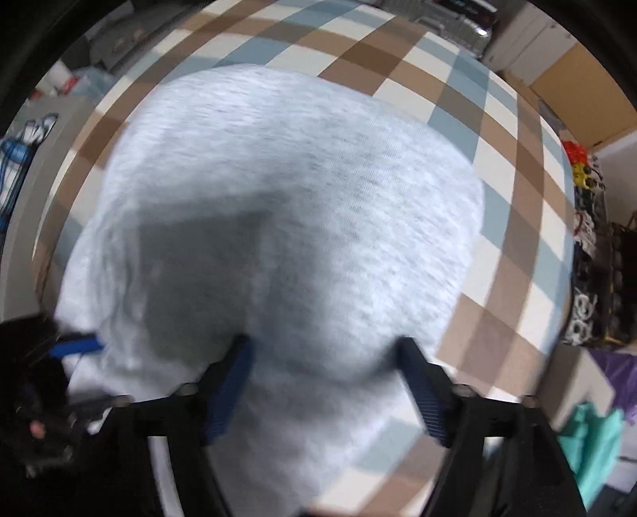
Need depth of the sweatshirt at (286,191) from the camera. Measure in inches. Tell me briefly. Depth: 4.7 in.
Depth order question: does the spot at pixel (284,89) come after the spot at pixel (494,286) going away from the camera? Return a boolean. false
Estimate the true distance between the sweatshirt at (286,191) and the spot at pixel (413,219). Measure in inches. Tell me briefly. About 2.7 in.
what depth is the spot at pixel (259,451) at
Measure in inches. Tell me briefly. About 4.2 in from the camera.
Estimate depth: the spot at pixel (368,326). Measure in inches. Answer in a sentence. The spot at pixel (368,326) sits about 4.6 in away.
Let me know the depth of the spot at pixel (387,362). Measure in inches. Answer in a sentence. It's roughly 4.7 in from the lens.
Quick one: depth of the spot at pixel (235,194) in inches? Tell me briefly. Roughly 4.7 in.
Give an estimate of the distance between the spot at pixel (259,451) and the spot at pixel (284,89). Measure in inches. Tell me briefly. 8.6 in
